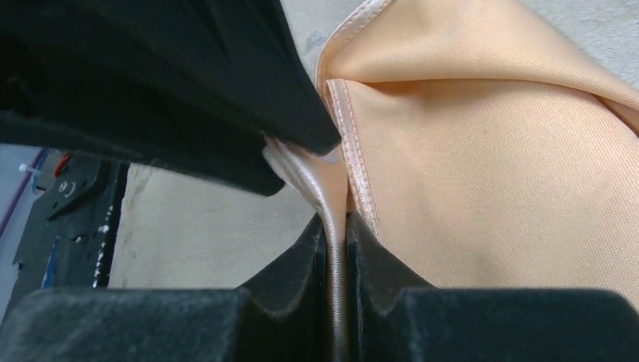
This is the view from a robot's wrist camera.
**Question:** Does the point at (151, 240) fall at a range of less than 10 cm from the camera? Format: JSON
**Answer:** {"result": false}

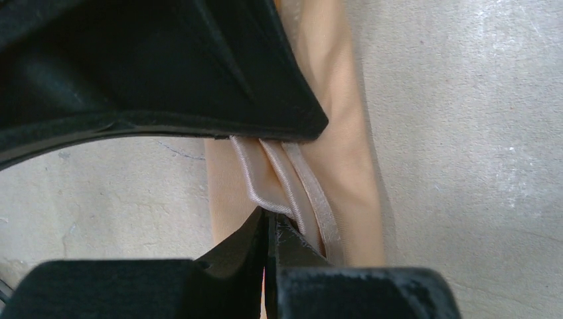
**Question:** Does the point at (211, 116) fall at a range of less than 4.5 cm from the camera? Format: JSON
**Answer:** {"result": false}

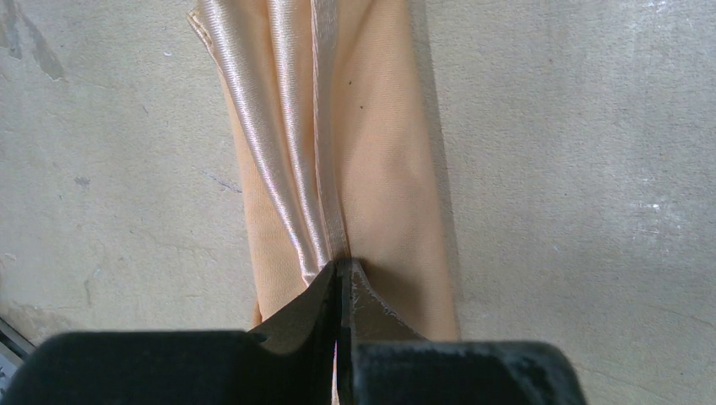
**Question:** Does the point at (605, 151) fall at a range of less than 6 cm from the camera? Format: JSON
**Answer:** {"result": false}

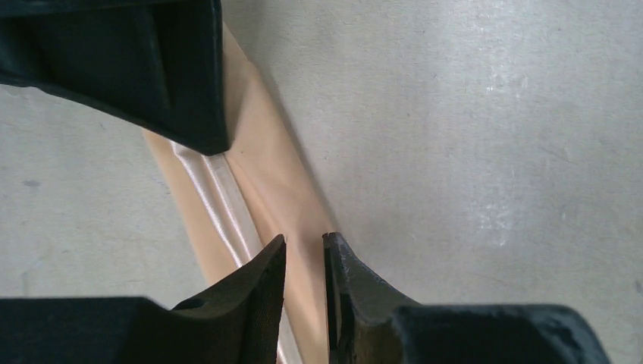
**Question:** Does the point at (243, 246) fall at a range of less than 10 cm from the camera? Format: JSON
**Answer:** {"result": false}

